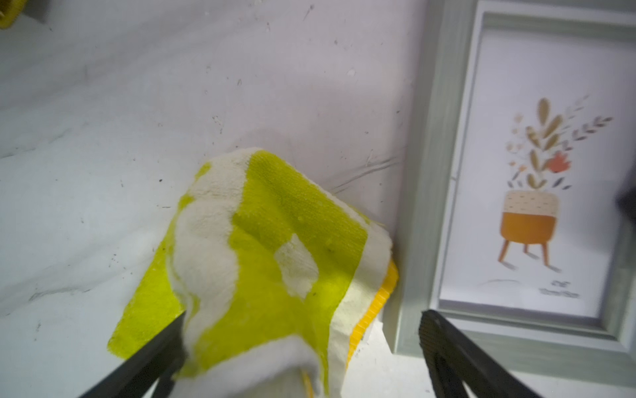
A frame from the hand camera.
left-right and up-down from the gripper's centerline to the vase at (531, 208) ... 0.123 metres right, 0.025 metres up
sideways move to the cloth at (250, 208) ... 0.030 metres left
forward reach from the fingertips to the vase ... 0.048 metres
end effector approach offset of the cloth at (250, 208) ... 0.028 metres
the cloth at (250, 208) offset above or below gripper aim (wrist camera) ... 0.037 metres up
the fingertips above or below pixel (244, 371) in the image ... above
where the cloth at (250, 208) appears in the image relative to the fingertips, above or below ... above
